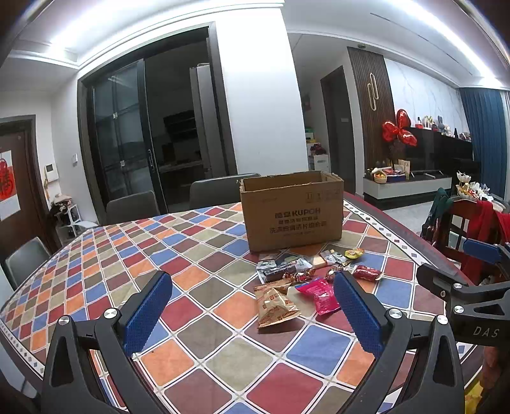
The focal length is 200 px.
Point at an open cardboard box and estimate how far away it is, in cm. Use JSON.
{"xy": [292, 211], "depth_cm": 41.9}
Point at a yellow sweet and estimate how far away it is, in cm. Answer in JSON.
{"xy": [354, 253], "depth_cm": 36.7}
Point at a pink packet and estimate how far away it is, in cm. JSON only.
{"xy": [320, 294], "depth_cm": 27.6}
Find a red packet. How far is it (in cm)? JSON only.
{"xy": [366, 272], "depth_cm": 30.5}
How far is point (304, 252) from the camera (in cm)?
43.5
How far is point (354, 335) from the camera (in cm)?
21.1
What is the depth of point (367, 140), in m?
2.181
